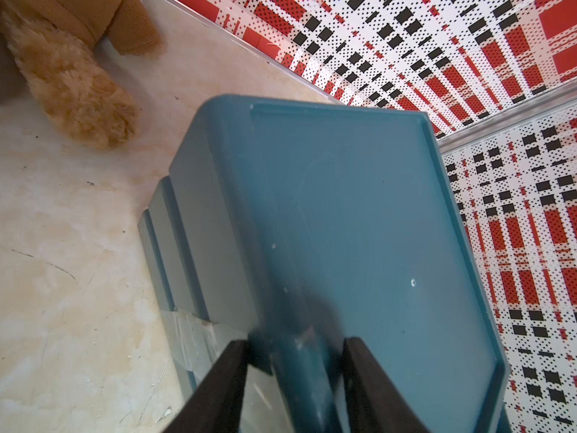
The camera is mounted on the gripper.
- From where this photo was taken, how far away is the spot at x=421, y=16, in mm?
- Roughly 399 mm
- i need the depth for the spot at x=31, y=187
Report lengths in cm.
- Roughly 21.1 cm
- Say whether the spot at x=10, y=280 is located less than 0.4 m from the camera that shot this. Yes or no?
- Yes
